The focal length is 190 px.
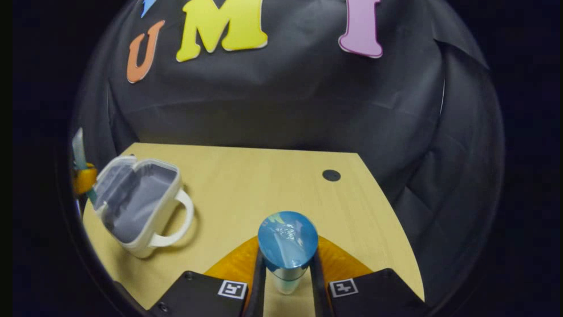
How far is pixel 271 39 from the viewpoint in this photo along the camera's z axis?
18.95 inches

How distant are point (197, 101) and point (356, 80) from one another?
574mm

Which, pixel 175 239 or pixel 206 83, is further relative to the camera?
pixel 206 83

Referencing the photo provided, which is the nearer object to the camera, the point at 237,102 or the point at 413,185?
the point at 237,102

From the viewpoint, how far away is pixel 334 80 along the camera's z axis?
570 mm

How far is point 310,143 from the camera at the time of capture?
0.697 meters

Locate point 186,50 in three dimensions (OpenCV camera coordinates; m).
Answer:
(-0.342, -0.452, 0.513)

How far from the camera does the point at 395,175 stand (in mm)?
807

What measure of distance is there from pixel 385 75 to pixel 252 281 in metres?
0.752

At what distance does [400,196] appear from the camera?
914mm

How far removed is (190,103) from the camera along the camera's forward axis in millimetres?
617

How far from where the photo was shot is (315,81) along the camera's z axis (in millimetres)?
570

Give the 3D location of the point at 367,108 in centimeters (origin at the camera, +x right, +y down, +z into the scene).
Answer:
(31.6, -21.5, 62.2)

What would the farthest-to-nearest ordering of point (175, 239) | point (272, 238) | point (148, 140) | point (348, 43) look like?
point (148, 140) > point (348, 43) > point (175, 239) > point (272, 238)

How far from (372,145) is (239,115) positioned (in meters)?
0.533

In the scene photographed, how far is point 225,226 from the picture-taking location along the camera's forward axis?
353 millimetres

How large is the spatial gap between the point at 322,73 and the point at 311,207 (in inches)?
18.56
